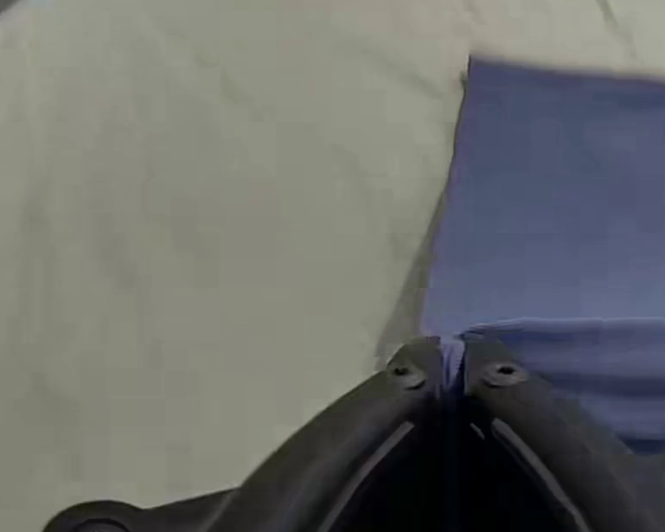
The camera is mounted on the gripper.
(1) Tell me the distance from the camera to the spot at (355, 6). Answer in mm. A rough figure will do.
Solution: Approximately 536 millimetres.
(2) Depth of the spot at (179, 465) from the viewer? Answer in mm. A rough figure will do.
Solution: Approximately 256 millimetres.
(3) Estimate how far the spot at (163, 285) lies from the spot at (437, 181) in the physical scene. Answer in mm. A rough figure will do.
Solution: Approximately 206 millimetres.
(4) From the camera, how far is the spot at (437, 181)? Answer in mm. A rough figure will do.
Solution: Approximately 353 millimetres.
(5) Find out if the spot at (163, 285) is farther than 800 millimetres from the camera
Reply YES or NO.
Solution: NO.
